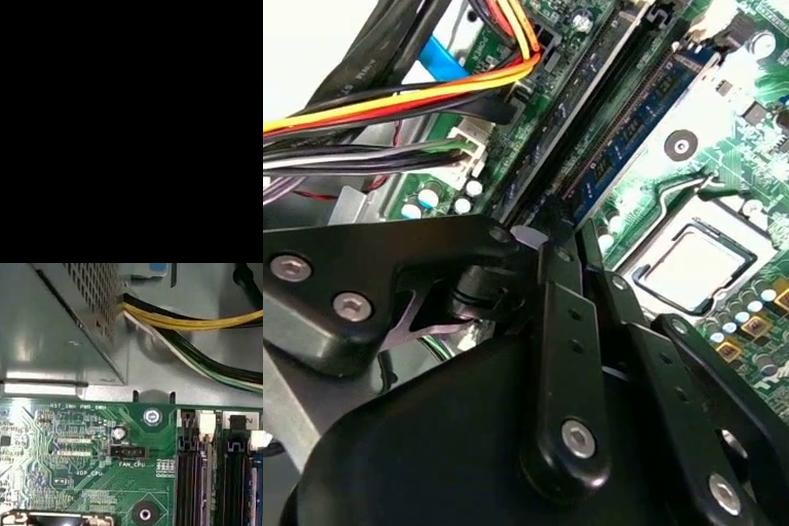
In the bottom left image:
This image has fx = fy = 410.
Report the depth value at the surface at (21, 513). 181 mm
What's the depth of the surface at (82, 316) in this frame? 106 mm
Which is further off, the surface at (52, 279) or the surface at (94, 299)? the surface at (94, 299)
